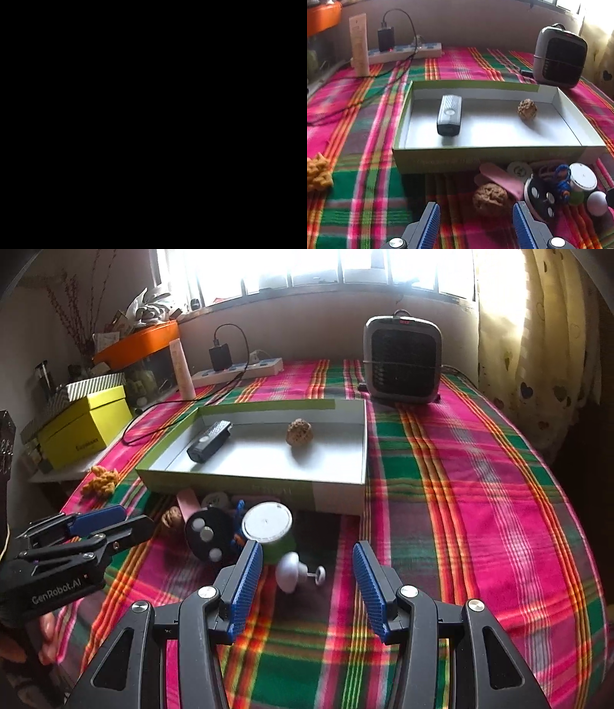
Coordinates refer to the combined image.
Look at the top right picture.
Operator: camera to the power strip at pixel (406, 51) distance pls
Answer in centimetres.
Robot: 45.3 centimeters.
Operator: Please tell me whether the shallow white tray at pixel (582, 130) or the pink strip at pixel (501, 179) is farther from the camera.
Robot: The shallow white tray.
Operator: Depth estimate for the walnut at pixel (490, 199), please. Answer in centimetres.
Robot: 13.7 centimeters.
